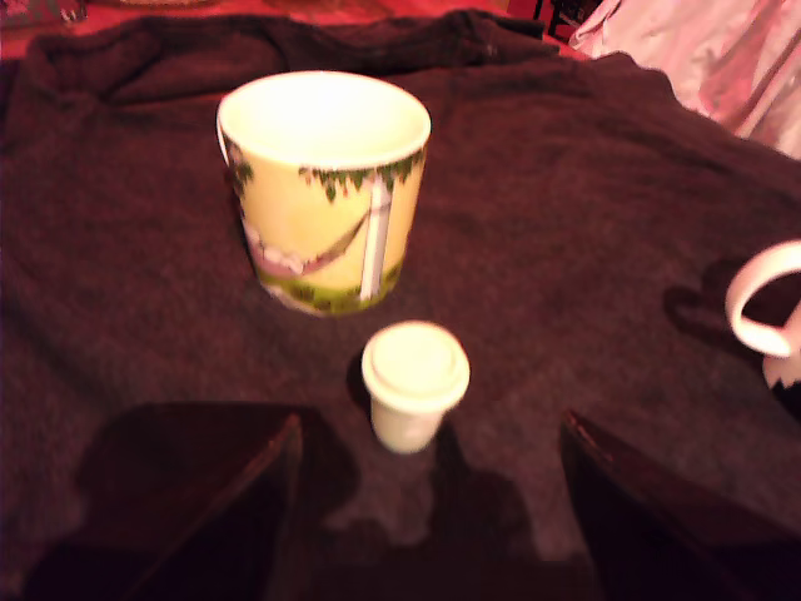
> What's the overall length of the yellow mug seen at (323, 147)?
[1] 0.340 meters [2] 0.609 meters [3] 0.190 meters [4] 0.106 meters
[4]
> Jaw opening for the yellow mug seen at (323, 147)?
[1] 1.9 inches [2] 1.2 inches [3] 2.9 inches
[3]
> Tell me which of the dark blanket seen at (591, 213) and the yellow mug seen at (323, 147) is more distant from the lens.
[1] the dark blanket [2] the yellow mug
[1]
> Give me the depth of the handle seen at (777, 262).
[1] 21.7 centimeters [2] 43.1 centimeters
[1]
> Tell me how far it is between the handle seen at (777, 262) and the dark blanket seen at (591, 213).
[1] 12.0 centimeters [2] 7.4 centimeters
[1]
